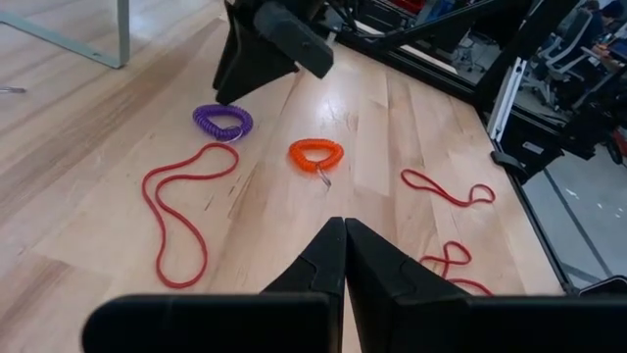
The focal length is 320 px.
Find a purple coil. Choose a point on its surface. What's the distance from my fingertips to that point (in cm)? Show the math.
Where the fingertips would meet: pixel (345, 234), depth ≈ 11.0 cm
Purple coil: pixel (206, 112), depth ≈ 30.3 cm
Ahead = object depth - fingertip depth = 30.3 - 11.0 = 19.3 cm
Right of the fingertips ≈ -11.5 cm
Down from the fingertips ≈ -8.3 cm
Total distance = √(ahead² + right² + down²) = √(19.3² + (-11.5)² + (-8.3)²) = 24.0 cm
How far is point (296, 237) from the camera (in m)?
0.242
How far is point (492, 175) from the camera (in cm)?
43.9
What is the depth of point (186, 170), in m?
0.248
